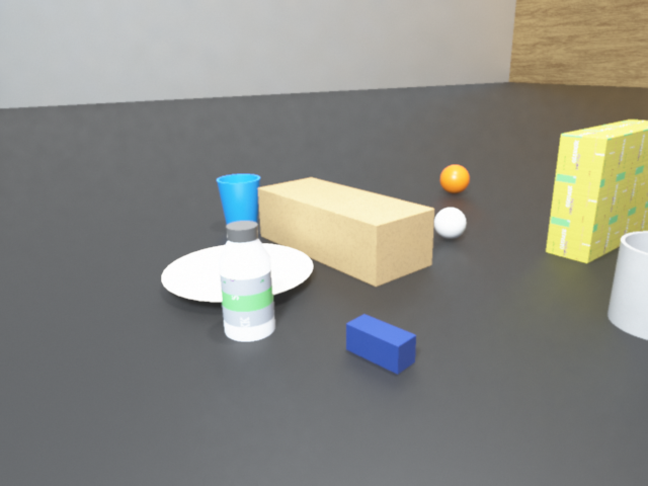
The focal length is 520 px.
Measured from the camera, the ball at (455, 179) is 100 centimeters away.
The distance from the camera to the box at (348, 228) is 64 centimeters.
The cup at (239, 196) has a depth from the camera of 80 centimeters.
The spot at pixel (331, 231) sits 67 centimeters from the camera.
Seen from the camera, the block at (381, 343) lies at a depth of 46 centimeters.
